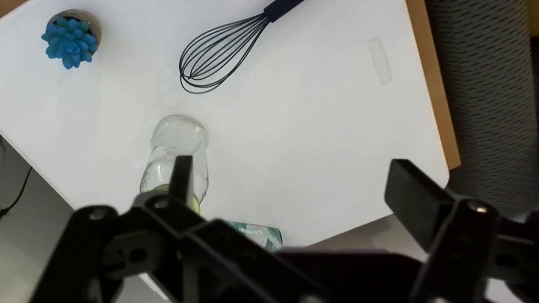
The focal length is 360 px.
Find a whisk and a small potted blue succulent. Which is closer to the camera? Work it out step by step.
Whisk: pixel (214, 54), depth ≈ 50.8 cm
Small potted blue succulent: pixel (71, 36), depth ≈ 41.2 cm
Comparison: 41.2 < 50.8
Answer: small potted blue succulent
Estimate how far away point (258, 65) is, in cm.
51.8
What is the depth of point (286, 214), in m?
0.658
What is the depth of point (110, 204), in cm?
63.1
